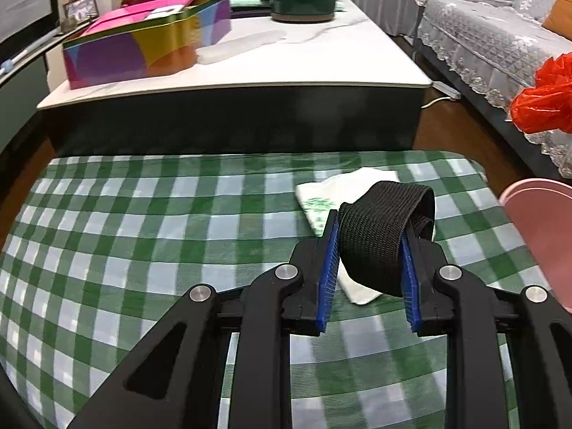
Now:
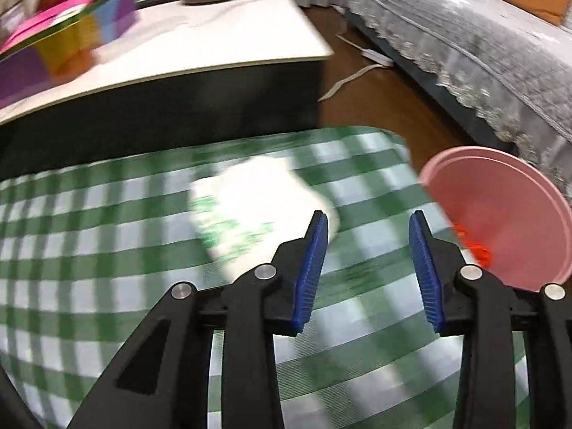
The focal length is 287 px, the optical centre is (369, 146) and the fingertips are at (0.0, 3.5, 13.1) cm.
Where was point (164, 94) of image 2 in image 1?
[266, 100]
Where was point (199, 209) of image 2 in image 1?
[316, 208]
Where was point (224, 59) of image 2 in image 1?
[326, 77]
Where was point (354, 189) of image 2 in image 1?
[445, 206]
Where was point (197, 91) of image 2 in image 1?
[299, 102]
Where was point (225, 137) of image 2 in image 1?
[322, 149]
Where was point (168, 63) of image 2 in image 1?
[272, 72]
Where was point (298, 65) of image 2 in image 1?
[399, 90]
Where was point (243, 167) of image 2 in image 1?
[353, 176]
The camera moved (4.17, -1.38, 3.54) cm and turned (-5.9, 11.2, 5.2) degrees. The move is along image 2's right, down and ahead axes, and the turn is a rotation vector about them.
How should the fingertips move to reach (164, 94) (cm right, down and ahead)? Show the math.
In image 1: (266, 100)
Lens distortion: too large to triangulate
Estimated depth: about 22.8 cm
Right of the camera: about -20.5 cm
Down from the camera: about -5.2 cm
Offset = (right, down, depth) - fingertips = (-20.5, -5.2, 22.8) - (0.0, 3.5, 13.1) = (-20.5, -8.7, 9.7) cm
Between the fingers? no
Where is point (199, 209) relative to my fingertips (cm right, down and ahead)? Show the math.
In image 1: (316, 208)
Lens distortion: too large to triangulate
Estimated depth: about 18.8 cm
Right of the camera: about -13.0 cm
Down from the camera: about 4.8 cm
Offset = (right, down, depth) - fingertips = (-13.0, 4.8, 18.8) - (0.0, 3.5, 13.1) = (-13.0, 1.3, 5.7) cm
Between the fingers? no
